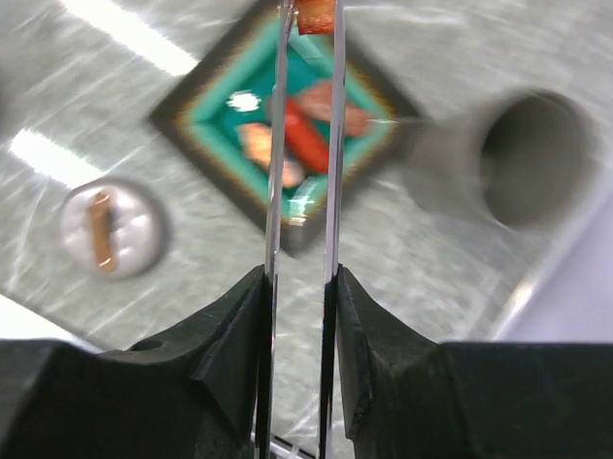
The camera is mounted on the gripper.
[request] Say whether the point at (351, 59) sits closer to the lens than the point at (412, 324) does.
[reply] yep
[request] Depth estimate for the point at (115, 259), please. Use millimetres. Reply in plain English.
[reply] 389 millimeters or so.
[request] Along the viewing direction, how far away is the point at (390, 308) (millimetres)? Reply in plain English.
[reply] It's 447 millimeters away.
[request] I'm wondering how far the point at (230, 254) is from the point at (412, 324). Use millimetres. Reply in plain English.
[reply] About 228 millimeters.
